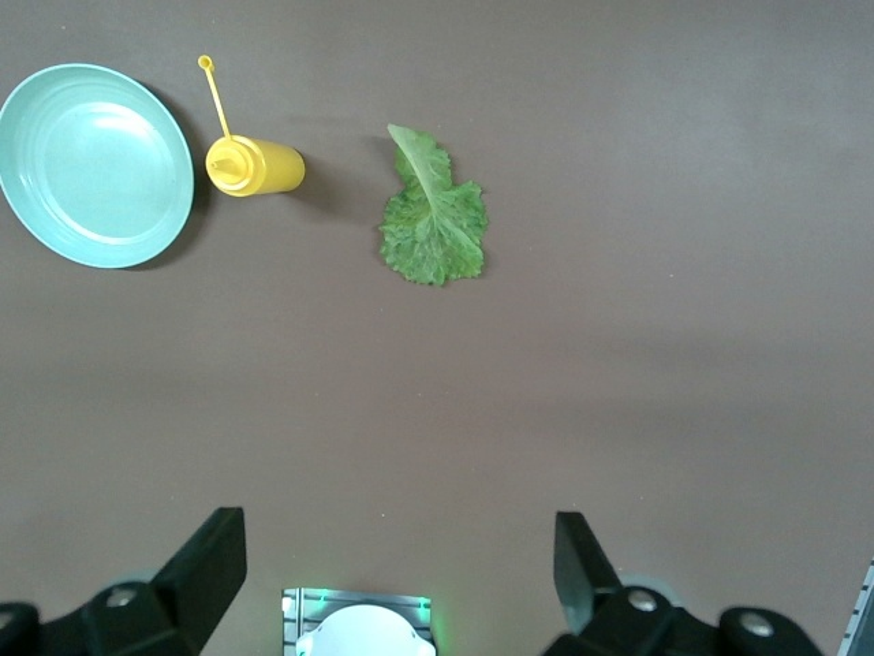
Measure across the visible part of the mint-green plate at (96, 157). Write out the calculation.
Physical span ≈ 19.8 cm
Opposite edges: (96, 66), (96, 265)
Apparent span = 265 - 66 = 199 px
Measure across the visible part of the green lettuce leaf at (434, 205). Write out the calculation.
Physical span ≈ 14.2 cm
Opposite edges: (428, 284), (440, 148)
Apparent span = sqrt((440 - 428)^2 + (284 - 148)^2) = 137 px
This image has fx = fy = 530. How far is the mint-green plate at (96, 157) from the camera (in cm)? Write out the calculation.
Depth = focal length * physical span / apparent span = 530 * 19.8 / 199 = 52.7 cm
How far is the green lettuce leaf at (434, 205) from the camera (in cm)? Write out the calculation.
Depth = focal length * physical span / apparent span = 530 * 14.2 / 137 = 54.9 cm
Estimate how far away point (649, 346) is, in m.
0.606
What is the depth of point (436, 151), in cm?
53.5
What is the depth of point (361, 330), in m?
0.601
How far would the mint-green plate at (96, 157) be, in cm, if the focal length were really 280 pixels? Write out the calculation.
Depth = focal length * physical span / apparent span = 280 * 19.8 / 199 = 27.9 cm
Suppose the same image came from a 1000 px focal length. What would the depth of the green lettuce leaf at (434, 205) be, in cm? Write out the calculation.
Depth = focal length * physical span / apparent span = 1000 * 14.2 / 137 = 103.6 cm
